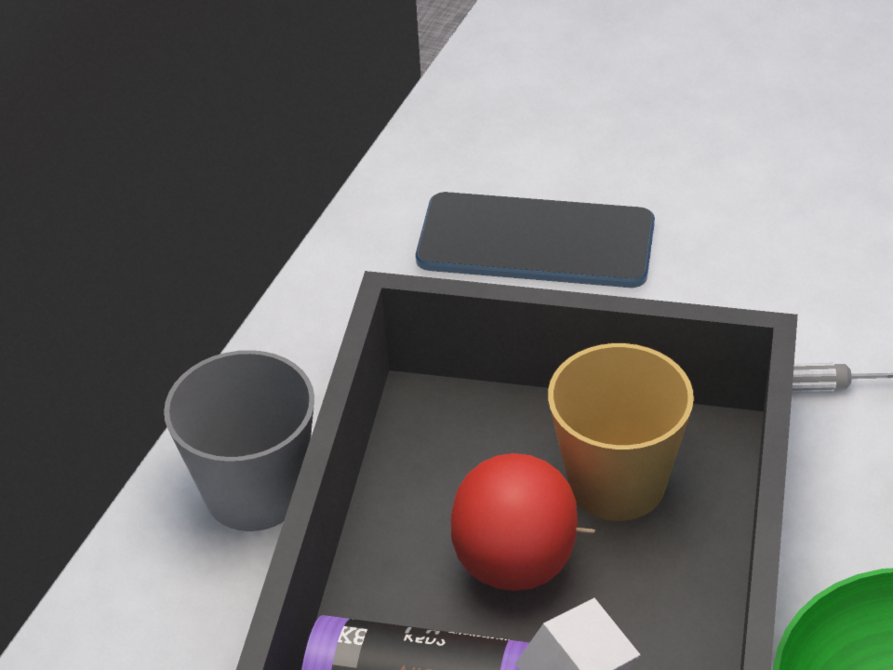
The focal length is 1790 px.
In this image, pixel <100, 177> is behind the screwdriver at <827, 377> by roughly 14.7 in.
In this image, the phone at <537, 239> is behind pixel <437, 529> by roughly 6.5 in.
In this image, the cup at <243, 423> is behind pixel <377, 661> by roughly 6.8 in.
